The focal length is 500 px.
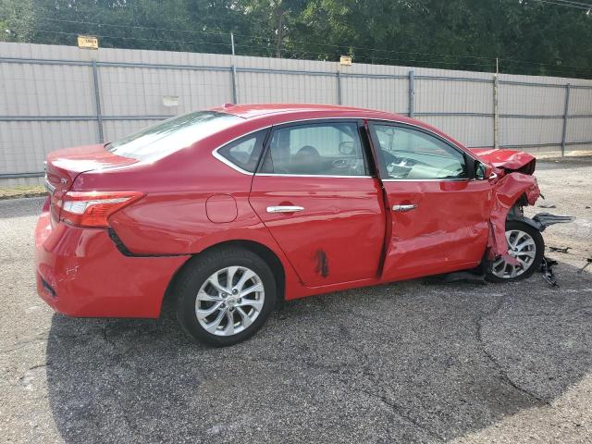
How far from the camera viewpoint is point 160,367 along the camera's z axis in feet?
9.91

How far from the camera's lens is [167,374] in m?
2.95

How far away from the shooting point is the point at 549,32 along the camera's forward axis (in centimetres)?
2767

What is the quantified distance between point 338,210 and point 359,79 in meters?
11.1

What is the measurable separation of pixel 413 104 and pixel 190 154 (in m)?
12.9

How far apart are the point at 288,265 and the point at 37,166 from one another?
843 centimetres

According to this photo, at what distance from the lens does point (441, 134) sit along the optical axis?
4.01m

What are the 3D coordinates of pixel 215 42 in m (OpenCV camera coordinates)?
(-4.62, -10.38, 28.84)

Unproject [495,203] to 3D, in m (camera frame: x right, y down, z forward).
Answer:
(1.71, -0.16, 4.28)

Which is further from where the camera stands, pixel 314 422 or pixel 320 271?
pixel 320 271

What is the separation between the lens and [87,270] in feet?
9.19

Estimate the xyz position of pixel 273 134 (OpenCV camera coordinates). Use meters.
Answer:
(-0.15, -0.58, 3.33)

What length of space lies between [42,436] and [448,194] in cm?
310

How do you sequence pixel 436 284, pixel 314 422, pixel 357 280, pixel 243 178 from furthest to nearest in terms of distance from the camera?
pixel 436 284 > pixel 357 280 > pixel 243 178 > pixel 314 422

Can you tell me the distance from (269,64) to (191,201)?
10080mm

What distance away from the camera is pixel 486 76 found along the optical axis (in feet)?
54.3

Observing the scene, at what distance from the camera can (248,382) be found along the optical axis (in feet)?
9.47

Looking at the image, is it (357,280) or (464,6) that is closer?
(357,280)

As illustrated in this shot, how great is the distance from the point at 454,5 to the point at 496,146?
460 inches

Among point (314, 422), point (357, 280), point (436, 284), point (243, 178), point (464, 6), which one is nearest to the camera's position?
point (314, 422)

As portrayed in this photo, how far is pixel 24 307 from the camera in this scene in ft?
12.7

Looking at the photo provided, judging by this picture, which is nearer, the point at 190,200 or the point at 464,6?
the point at 190,200

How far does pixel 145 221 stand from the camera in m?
2.84
